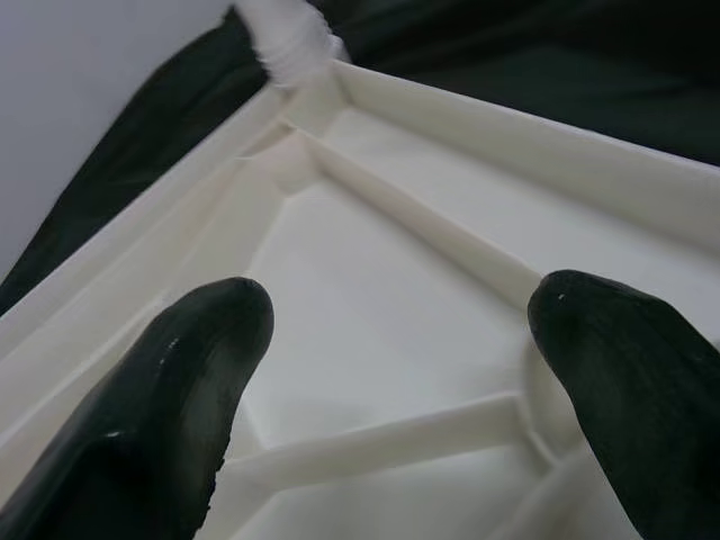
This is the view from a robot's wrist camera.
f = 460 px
Say the depth of the point at 595,339. Answer in centimeters. Spell it out.
eight centimetres
Say the depth of the point at 494,302. Answer in centimeters. Spell it out.
sixteen centimetres
Say the depth of the point at 138,366. Answer in centimeters. Spell it out.
six centimetres
